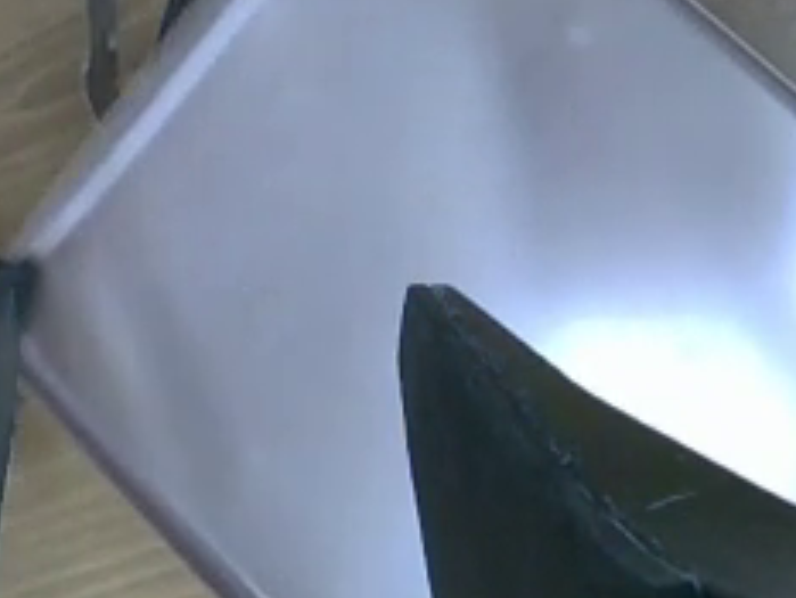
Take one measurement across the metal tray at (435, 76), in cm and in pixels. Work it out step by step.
True size ≈ 19.1 cm
Edge pixels: (205, 573), (736, 42)
Size in pixels = sqrt((736 - 205)^2 + (573 - 42)^2) = 751 px
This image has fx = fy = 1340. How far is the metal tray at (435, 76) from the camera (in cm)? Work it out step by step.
Depth = focal length * true size / size in pixels = 1340 * 19.1 / 751 = 34.1 cm
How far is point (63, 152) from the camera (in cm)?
40.8
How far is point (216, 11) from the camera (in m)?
0.343
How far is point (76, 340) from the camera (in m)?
0.365
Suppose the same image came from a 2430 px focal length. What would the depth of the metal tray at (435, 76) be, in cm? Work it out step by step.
Depth = focal length * true size / size in pixels = 2430 * 19.1 / 751 = 61.8 cm
